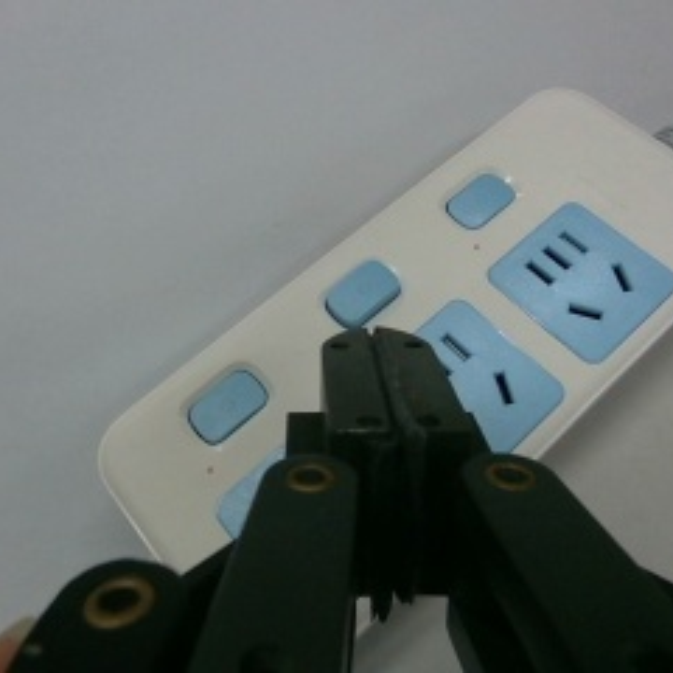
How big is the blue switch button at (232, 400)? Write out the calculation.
Actual span: about 1.8 cm
Edge pixels: (196, 432), (255, 381)
Span in the image = sqrt((255 - 196)^2 + (432 - 381)^2) = 78 px
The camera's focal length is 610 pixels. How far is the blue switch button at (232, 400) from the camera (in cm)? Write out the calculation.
Distance = focal length * actual span / span in the image = 610 * 1.8 / 78 = 14.1 cm
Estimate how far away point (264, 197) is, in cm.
20.3
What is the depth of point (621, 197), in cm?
16.0
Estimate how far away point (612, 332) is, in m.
0.143
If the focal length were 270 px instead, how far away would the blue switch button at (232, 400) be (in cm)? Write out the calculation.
Distance = focal length * actual span / span in the image = 270 * 1.8 / 78 = 6.2 cm
